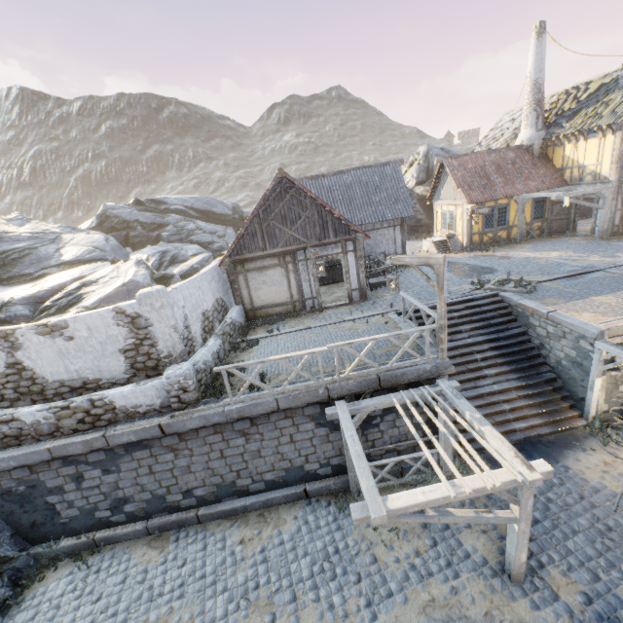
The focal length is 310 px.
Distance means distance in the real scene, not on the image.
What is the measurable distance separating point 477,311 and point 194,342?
420 inches

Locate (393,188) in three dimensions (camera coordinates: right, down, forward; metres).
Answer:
(4.87, -7.29, 18.44)

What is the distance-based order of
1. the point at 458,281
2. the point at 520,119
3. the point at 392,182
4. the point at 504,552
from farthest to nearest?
the point at 520,119 > the point at 392,182 > the point at 458,281 > the point at 504,552

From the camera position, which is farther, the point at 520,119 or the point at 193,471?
the point at 520,119

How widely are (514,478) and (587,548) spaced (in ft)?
12.1

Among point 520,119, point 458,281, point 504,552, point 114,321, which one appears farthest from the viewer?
point 520,119

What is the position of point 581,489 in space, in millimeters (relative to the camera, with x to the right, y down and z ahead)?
(7026, 4620, 8102)

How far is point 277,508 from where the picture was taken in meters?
9.01

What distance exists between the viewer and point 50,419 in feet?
27.0

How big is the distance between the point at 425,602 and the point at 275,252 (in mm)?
11312

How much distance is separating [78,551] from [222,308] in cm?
843

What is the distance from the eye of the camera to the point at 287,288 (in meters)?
13.8

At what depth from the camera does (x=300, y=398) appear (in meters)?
8.51

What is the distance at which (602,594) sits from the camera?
6.14 m

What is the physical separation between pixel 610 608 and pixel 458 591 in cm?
268

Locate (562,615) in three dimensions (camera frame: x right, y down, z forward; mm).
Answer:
(4787, 5810, 5949)

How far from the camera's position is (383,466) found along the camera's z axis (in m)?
9.29

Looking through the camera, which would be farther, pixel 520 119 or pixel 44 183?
pixel 44 183

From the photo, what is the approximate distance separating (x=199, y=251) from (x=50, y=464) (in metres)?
16.8

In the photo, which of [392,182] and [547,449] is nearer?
[547,449]

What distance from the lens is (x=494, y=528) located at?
757 centimetres

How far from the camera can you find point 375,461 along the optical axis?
8773 millimetres

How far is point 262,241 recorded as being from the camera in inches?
502
